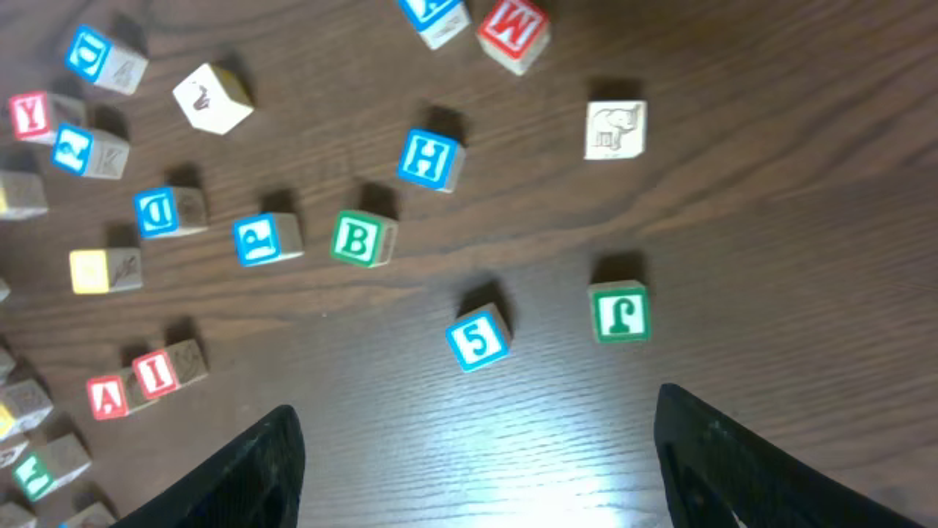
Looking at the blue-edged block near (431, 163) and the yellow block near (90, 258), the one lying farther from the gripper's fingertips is the yellow block.
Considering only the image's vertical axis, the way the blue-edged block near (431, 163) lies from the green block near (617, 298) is up.
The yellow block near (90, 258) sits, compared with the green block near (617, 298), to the left in the photo.
